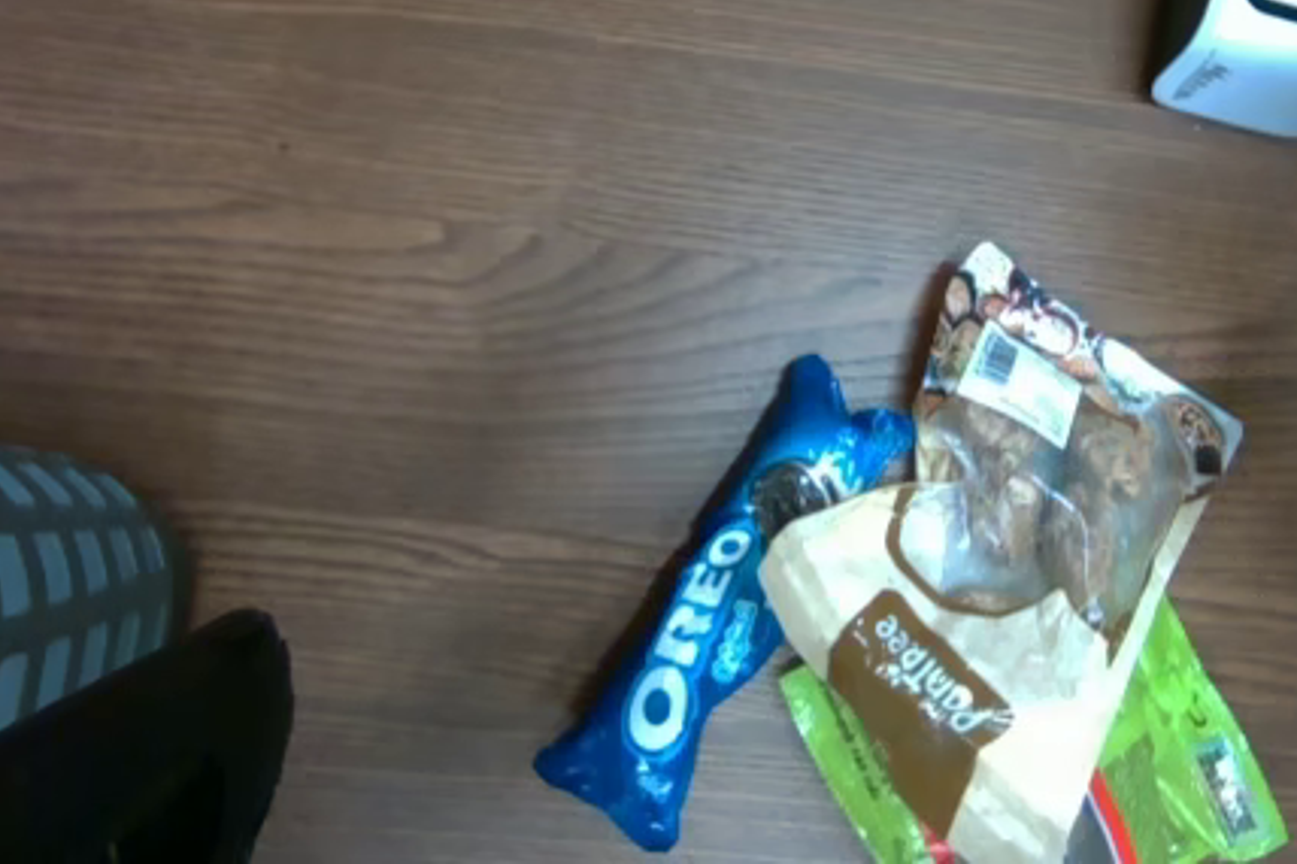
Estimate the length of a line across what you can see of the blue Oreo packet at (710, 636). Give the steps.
Physical size ≈ 17.6 cm
Endpoints: (600, 809), (854, 414)
Size in the image = √((854 - 600)² + (809 - 414)²) = 470 px
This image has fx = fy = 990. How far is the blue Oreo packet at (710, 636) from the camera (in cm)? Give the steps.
Depth = focal length × physical size / size in the image = 990 × 17.6 / 470 = 37.1 cm
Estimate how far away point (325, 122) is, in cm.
41.6
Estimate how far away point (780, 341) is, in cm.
42.8
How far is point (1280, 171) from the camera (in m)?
0.469
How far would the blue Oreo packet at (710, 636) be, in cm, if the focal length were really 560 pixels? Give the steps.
Depth = focal length × physical size / size in the image = 560 × 17.6 / 470 = 21.0 cm
